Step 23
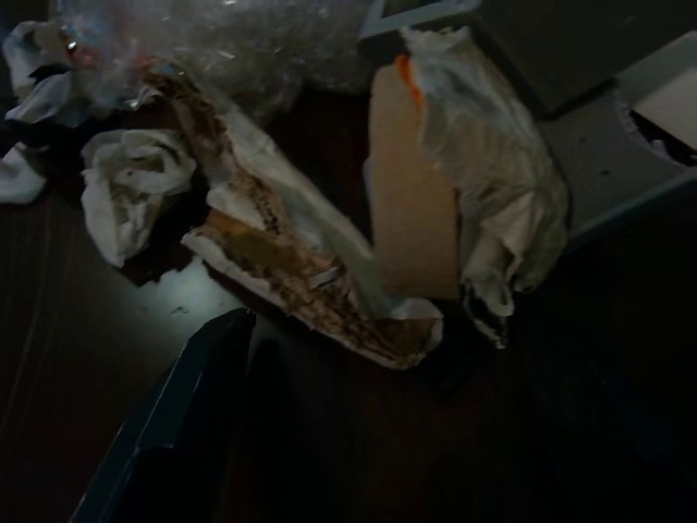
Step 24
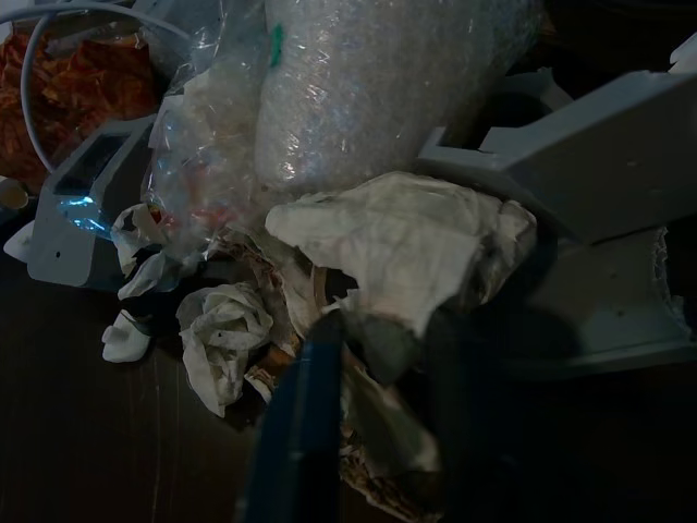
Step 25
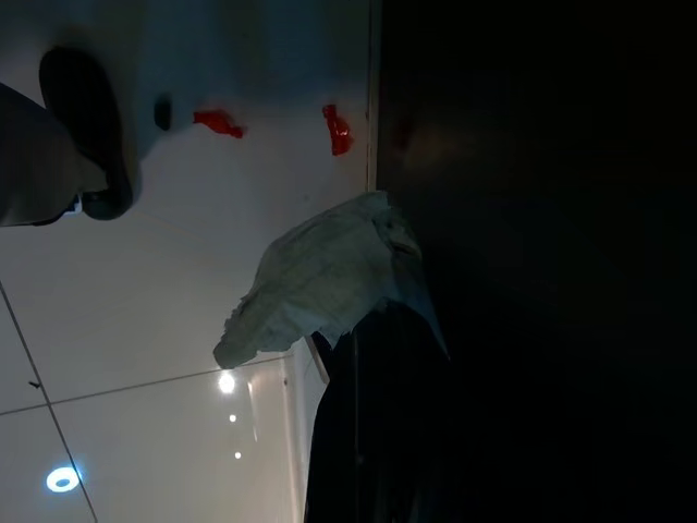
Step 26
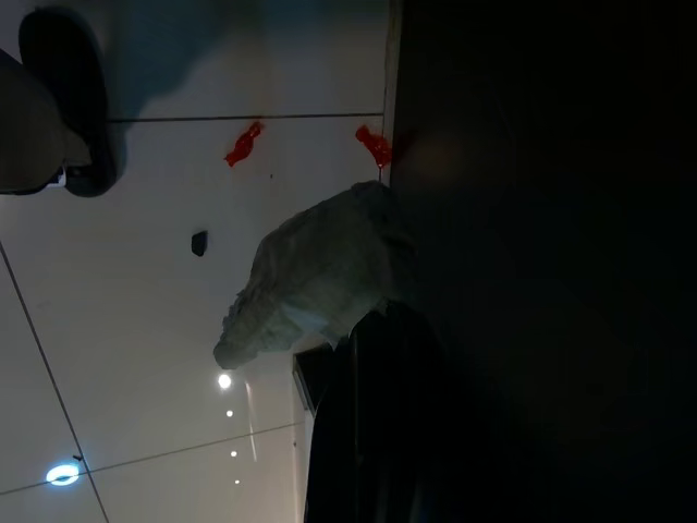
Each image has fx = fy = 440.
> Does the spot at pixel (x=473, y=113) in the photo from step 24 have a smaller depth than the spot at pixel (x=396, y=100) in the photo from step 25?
Yes
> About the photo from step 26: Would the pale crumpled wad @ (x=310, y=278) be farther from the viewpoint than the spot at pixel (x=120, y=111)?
No
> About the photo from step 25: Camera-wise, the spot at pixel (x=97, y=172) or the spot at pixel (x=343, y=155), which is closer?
spot at pixel (x=97, y=172)
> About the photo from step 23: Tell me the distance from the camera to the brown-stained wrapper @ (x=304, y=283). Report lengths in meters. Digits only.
0.107
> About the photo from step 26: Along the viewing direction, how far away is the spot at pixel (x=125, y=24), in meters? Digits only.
0.487
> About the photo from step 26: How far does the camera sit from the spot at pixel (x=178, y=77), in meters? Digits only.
0.526
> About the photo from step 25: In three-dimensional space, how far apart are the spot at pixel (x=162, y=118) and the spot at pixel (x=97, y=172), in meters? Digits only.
0.105
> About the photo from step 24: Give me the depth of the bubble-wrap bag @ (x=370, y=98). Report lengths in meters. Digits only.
0.122
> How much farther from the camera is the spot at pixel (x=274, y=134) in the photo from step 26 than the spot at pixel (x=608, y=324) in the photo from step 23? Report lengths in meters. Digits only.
0.484
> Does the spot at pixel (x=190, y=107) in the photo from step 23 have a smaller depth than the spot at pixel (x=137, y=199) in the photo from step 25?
Yes
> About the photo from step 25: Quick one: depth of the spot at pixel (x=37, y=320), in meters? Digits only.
0.634
